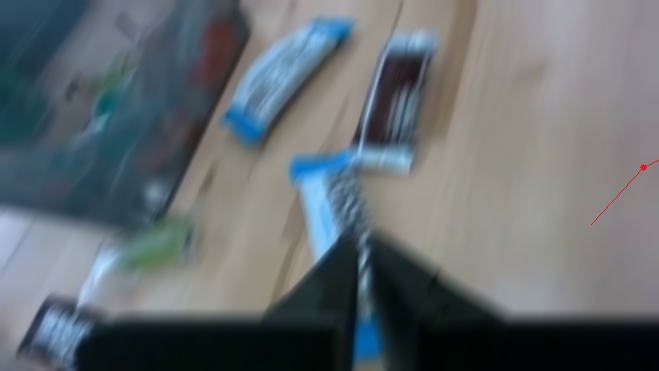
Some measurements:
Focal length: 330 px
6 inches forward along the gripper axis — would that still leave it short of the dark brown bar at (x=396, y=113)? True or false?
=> false
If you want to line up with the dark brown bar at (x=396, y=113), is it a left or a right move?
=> right
